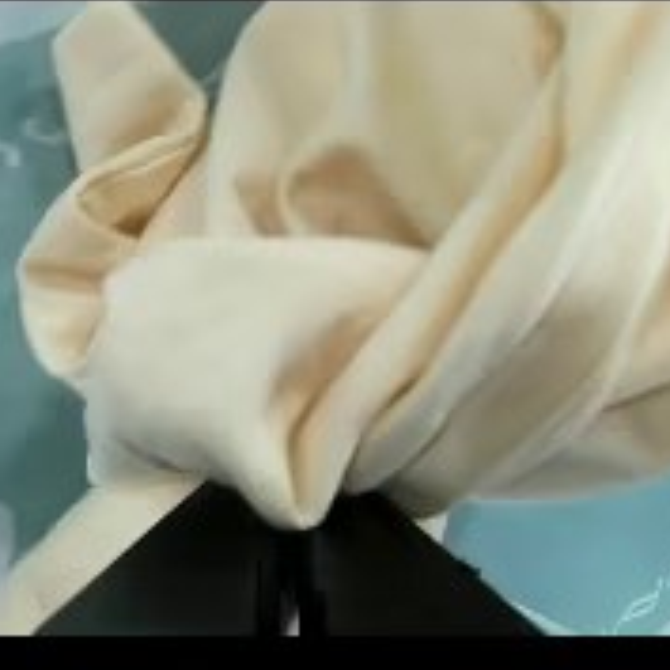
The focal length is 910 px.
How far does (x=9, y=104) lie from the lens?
7.10 inches

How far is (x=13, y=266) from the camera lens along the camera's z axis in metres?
0.185

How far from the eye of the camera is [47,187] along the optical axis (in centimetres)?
18.7

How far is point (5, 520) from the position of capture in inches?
7.47
